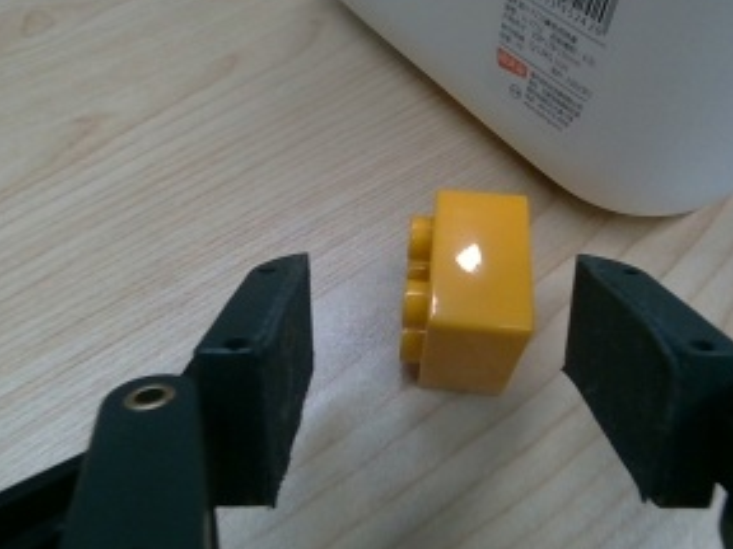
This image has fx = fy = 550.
depth order the surface at (540, 118) vs the surface at (67, 31) - farther ... the surface at (67, 31)
the surface at (487, 545) distance from lens ... 10.6 centimetres
the surface at (607, 461) depth from viewpoint ... 11.4 centimetres
the surface at (663, 349) range from camera ... 6.7 centimetres
the surface at (441, 138) depth from viewpoint ... 16.4 centimetres
depth reading for the surface at (148, 331) ... 13.2 centimetres
true distance the surface at (663, 349) to the surface at (607, 461) ... 5.7 centimetres
